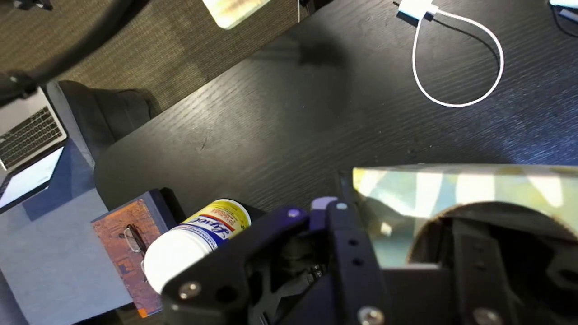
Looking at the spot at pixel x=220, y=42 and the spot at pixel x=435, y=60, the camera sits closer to the spot at pixel x=435, y=60.
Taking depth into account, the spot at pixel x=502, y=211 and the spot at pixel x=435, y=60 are 53 cm apart.
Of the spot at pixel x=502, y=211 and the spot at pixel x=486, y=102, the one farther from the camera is the spot at pixel x=486, y=102.
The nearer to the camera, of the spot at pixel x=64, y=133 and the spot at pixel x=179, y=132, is the spot at pixel x=179, y=132.
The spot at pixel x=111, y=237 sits 70 cm from the camera.
